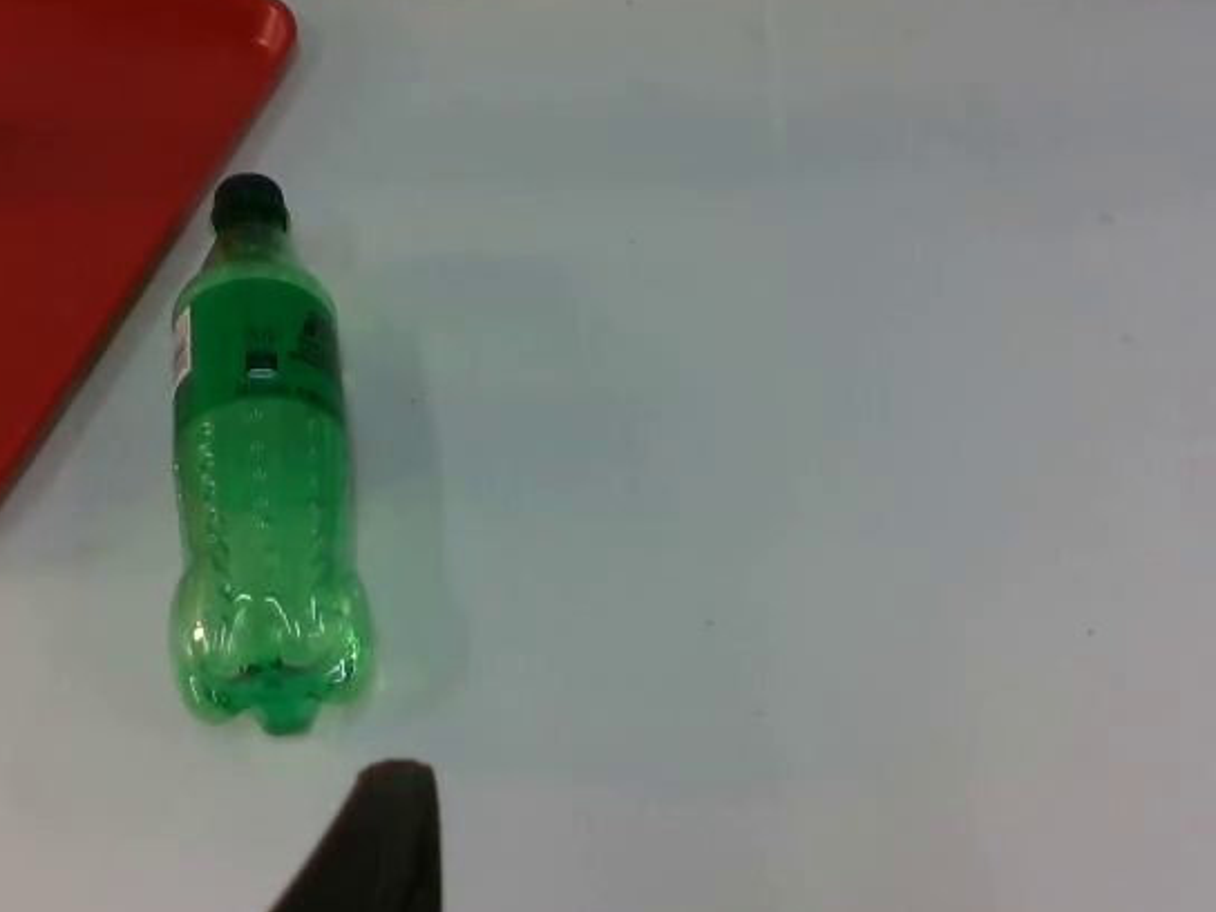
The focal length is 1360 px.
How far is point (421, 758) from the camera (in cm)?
42.9
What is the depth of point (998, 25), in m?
0.684
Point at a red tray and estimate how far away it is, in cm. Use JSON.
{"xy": [77, 72], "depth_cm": 66.9}
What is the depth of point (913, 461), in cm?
50.4
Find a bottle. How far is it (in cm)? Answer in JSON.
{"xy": [269, 602], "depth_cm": 42.2}
